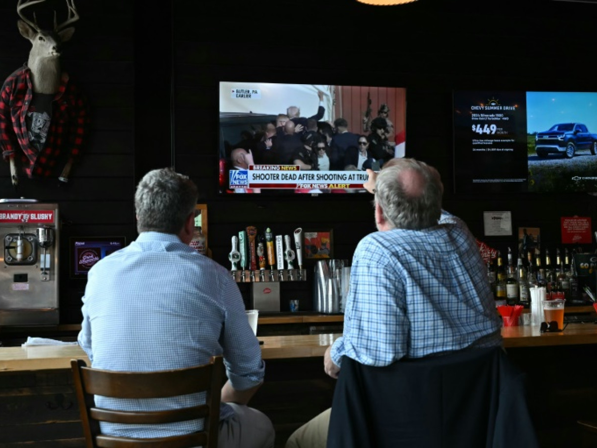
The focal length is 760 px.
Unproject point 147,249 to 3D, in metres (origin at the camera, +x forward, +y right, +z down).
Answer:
(2.15, -0.43, 0.07)

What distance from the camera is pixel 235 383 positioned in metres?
2.24

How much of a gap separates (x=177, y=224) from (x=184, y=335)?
0.35 meters

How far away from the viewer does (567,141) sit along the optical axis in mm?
5674

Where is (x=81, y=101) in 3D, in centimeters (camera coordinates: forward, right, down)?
(499, -142, -80)

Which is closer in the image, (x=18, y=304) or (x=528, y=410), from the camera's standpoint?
(x=528, y=410)

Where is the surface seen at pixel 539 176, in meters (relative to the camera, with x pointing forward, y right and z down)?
(5.64, 1.80, -0.36)

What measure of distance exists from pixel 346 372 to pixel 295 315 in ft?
10.3

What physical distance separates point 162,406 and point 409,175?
940mm

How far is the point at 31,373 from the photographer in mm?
2800

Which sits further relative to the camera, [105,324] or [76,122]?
[76,122]

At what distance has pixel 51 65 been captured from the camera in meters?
4.77

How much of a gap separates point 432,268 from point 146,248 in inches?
31.5

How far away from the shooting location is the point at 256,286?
521cm

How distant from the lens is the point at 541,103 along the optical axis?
5675 mm

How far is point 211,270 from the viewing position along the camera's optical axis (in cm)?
213

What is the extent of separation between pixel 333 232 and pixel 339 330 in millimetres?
761

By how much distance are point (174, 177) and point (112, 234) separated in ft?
9.78

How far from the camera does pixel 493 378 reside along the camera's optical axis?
1.89 m

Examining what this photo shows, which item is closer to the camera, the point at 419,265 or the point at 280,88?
the point at 419,265

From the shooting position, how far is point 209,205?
5.27 metres
